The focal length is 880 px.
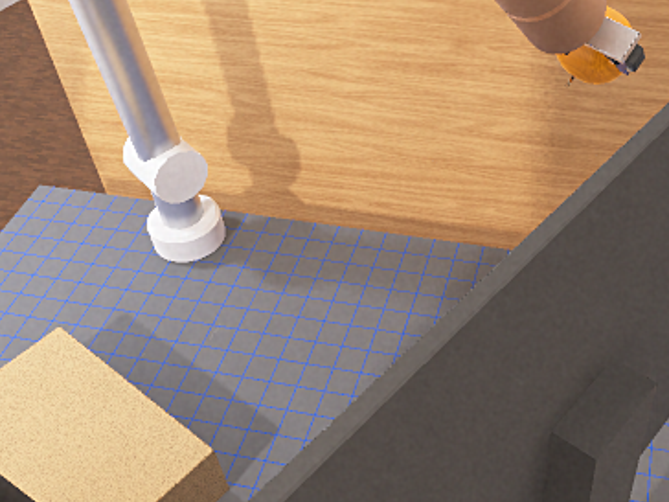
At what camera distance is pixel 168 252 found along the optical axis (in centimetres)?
91.1

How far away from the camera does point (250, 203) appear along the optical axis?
1.117 meters

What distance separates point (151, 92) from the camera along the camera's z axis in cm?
79.8

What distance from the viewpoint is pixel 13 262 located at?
3.123ft

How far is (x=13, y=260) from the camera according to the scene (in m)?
0.954

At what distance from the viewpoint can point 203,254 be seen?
3.001 ft
